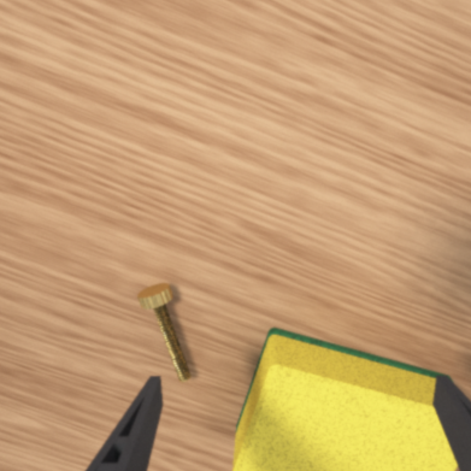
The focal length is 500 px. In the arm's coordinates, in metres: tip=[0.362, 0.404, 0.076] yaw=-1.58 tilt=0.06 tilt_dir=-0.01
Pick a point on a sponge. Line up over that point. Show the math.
Sponge: at (343, 429)
Spot straight below the gripper: (287, 290)
Offset right in the picture ≈ 0.022 m
Offset up in the picture ≈ -0.046 m
Picture right, in the arm's axes = (cos(yaw), sin(yaw)) = (cos(-1.58), sin(-1.58)) = (-0.009, -1.000)
Picture up, in the arm's axes = (-sin(yaw), cos(yaw)) = (1.000, -0.009)
Move = offset right × picture right + offset up × picture up = 0.022 × (-0.009, -1.000) + (-0.046) × (1.000, -0.009) = (-0.046, -0.022) m
New position = tip + move = (0.362, 0.404) + (-0.046, -0.022) = (0.316, 0.382) m
Distance to move = √((-0.046)² + (-0.022)²) = 0.051 m
Lined up to begin with (within 0.02 m)? 0.051 ≥ 0.02, so no
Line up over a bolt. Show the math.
Bolt: at (157, 301)
Spot straight below the gripper: (287, 290)
Offset right in the picture ≈ -0.055 m
Offset up in the picture ≈ 0.001 m
Picture right, in the arm's axes = (cos(yaw), sin(yaw)) = (cos(-1.58), sin(-1.58)) = (-0.009, -1.000)
Picture up, in the arm's axes = (-sin(yaw), cos(yaw)) = (1.000, -0.009)
Move = offset right × picture right + offset up × picture up = -0.055 × (-0.009, -1.000) + 0.001 × (1.000, -0.009) = (0.001, 0.055) m
New position = tip + move = (0.362, 0.404) + (0.001, 0.055) = (0.363, 0.459) m
Distance to move = √(0.001² + 0.055²) = 0.055 m
Lined up to begin with (within 0.02 m)? 0.055 ≥ 0.02, so no
